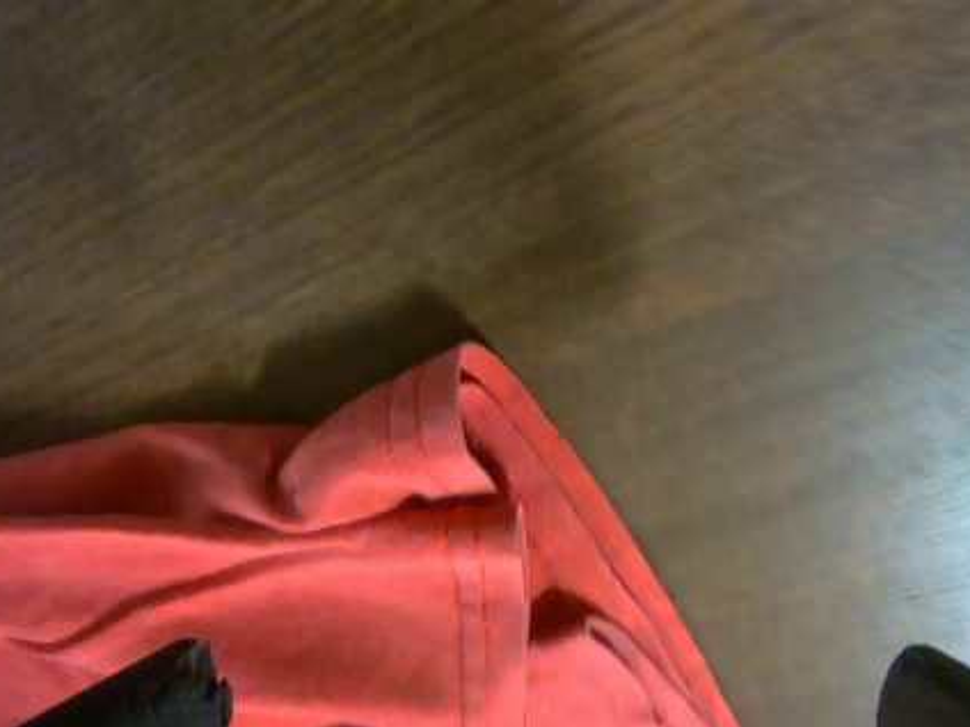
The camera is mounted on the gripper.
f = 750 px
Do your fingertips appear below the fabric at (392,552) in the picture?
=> Yes
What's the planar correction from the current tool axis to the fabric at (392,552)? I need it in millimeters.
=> Left: 35 millimeters, then down: 24 millimeters
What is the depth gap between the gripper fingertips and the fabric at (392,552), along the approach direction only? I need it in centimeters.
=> Roughly 6.2 centimeters
